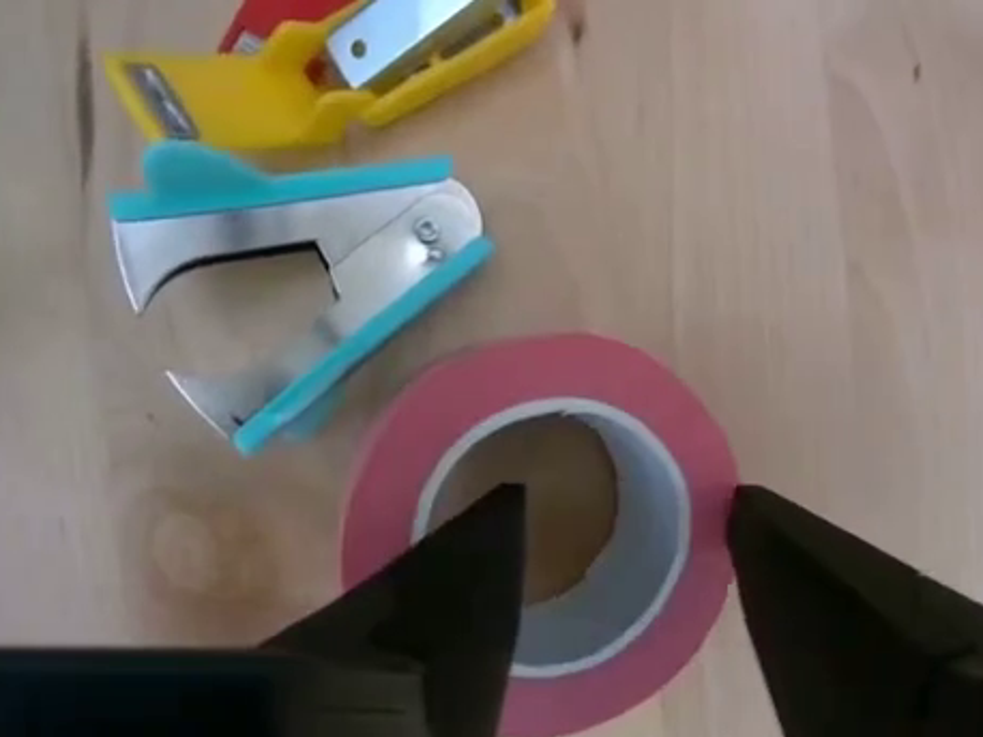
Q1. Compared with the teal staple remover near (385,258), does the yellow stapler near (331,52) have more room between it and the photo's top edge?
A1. no

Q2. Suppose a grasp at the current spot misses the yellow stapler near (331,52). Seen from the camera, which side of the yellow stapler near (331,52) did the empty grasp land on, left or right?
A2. right

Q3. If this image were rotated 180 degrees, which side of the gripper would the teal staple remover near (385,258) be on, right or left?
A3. right

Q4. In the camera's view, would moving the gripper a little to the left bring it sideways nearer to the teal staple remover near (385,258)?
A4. yes

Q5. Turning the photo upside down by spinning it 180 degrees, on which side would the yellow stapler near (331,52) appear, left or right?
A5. right

